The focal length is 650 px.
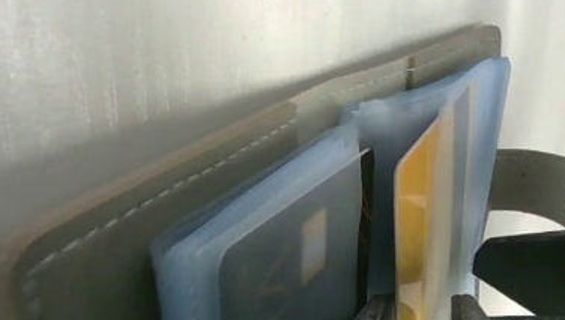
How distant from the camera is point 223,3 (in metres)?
0.107

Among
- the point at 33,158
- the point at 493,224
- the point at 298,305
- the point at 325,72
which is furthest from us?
the point at 493,224

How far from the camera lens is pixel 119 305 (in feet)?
0.299

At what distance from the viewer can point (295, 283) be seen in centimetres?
10.5

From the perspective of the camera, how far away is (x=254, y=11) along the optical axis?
0.112 metres

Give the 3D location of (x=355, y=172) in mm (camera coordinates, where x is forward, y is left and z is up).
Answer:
(121, -14, -2)

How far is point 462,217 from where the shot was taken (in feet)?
0.552

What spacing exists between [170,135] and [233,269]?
0.080 feet

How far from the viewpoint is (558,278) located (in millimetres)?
186

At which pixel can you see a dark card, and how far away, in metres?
[271,283], 0.098 metres

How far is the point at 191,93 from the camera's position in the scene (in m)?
0.105

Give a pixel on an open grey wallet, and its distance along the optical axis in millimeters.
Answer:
[83, 283], 87 millimeters

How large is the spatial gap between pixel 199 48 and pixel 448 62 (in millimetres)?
85

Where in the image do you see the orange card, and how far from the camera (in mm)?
[421, 208], 138 mm

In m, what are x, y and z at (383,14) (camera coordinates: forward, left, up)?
(0.145, -0.023, 0.032)

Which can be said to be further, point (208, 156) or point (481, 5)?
point (481, 5)

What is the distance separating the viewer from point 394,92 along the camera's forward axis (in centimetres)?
14.5

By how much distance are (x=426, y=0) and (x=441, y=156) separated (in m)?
0.041

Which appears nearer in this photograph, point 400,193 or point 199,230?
point 199,230

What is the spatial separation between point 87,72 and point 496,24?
0.144m
